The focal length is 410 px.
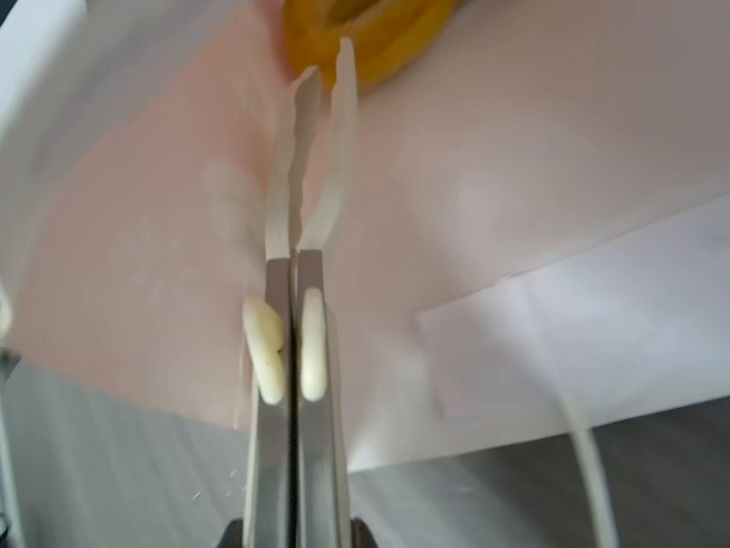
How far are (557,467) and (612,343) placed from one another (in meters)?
0.044

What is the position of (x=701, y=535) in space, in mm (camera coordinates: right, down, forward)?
(94, 70, 130)

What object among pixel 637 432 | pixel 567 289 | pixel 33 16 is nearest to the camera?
pixel 637 432

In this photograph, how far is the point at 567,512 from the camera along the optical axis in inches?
5.61

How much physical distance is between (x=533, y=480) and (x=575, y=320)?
55mm

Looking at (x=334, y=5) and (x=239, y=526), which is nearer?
(x=239, y=526)

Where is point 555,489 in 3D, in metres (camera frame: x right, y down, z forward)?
(0.063, 0.069, 0.146)

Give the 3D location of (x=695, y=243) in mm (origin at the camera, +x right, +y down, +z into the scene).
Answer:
(104, -8, 154)

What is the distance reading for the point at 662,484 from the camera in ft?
0.449

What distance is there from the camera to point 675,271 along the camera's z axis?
0.502ft

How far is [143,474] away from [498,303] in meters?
0.223

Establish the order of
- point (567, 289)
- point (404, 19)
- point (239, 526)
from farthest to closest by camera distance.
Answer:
1. point (404, 19)
2. point (567, 289)
3. point (239, 526)

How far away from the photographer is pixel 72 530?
0.239 metres

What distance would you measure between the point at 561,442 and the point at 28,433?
39.5 centimetres

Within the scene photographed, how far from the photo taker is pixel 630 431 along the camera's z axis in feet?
0.474

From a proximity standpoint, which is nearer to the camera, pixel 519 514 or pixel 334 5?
pixel 519 514

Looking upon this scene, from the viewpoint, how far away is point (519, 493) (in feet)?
0.491

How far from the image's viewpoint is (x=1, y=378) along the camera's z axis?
0.358 metres

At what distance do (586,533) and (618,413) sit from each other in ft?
0.123

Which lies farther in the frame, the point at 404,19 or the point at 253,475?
the point at 404,19

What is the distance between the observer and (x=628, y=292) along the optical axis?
0.157m

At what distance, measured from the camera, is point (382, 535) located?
16.2 centimetres
